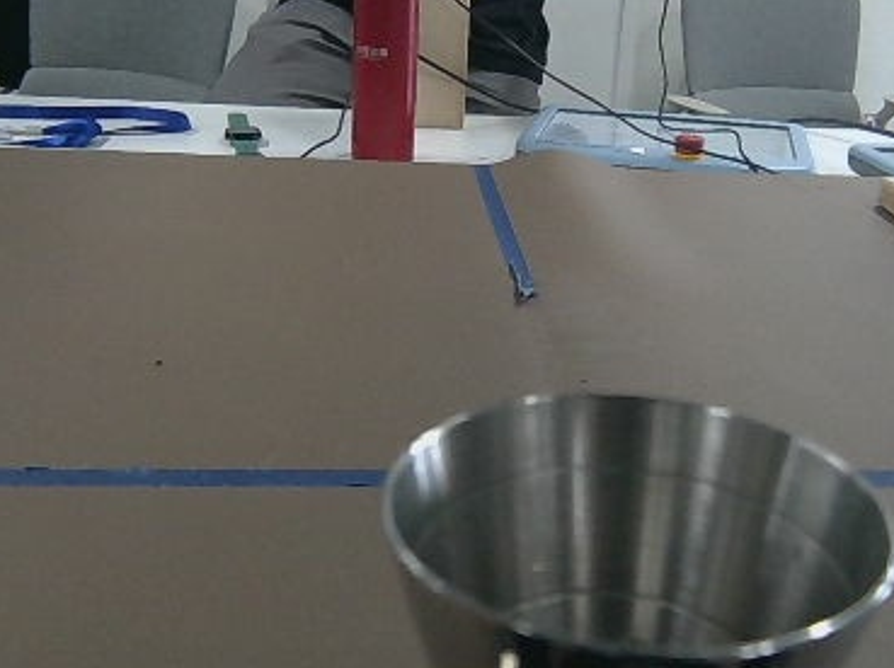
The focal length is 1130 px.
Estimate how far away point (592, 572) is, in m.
0.183
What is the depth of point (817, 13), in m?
2.445
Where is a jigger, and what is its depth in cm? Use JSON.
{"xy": [643, 574], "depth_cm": 18.3}
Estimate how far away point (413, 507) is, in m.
0.165
